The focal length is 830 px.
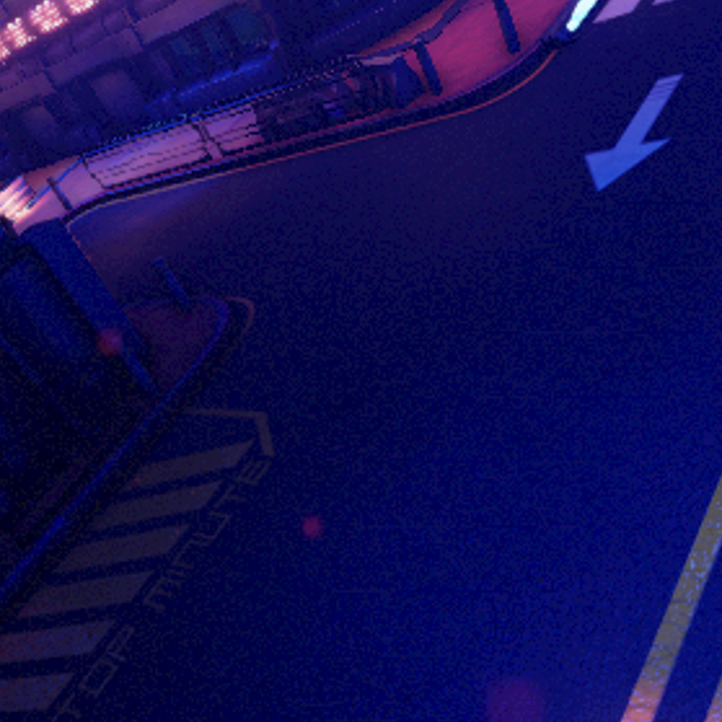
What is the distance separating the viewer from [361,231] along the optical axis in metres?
14.2

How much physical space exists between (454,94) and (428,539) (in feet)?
36.1

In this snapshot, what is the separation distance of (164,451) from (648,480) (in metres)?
6.41

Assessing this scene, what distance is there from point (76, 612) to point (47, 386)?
12.5 ft

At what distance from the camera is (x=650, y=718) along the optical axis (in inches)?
229

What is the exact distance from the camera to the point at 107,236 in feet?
68.3

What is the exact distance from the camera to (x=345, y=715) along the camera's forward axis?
670 cm

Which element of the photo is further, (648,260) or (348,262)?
(348,262)

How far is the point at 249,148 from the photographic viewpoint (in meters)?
20.2

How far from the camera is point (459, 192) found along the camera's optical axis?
539 inches

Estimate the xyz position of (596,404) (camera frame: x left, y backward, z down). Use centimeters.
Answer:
(-220, -855, 48)

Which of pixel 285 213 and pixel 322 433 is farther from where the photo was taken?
pixel 285 213

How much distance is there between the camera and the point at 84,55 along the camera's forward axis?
26.6m

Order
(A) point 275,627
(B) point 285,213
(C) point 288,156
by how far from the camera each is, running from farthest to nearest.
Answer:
(C) point 288,156
(B) point 285,213
(A) point 275,627

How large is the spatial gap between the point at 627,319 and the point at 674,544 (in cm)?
315

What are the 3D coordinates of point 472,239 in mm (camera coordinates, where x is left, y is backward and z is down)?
(-1438, -12305, -1631)

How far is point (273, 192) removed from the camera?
17656 millimetres

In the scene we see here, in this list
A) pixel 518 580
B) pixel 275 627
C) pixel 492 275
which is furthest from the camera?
pixel 492 275

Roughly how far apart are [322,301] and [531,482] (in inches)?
221

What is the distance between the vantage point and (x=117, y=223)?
21.3 meters

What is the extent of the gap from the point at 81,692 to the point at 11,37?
2484 centimetres

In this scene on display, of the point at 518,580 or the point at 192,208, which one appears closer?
the point at 518,580

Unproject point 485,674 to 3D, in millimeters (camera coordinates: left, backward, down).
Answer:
(-939, -6558, 2496)
